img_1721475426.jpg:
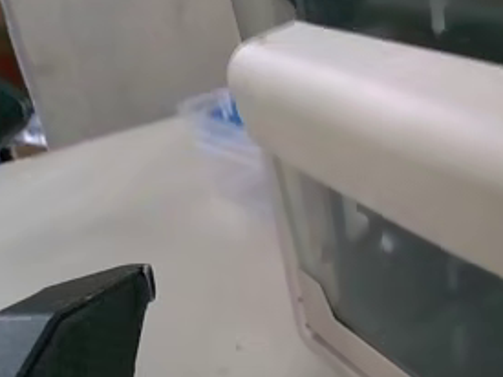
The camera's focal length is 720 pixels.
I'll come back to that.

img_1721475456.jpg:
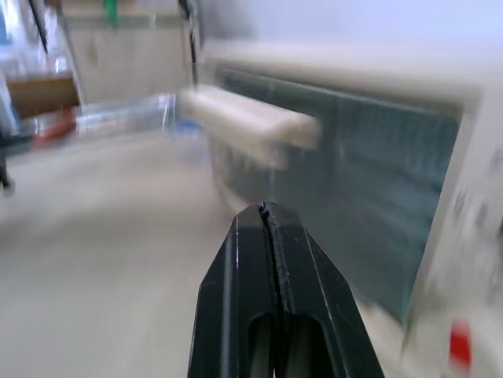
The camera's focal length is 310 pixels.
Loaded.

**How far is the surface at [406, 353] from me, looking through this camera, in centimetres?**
21.4 cm

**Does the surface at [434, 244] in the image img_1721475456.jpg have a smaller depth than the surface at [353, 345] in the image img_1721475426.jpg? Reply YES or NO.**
YES

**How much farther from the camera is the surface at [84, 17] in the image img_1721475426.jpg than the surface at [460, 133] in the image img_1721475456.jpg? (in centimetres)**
79.2 cm

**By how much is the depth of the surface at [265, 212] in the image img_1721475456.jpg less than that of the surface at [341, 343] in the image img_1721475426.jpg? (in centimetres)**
17.6 cm

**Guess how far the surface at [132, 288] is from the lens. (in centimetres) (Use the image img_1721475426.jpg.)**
10.1 cm

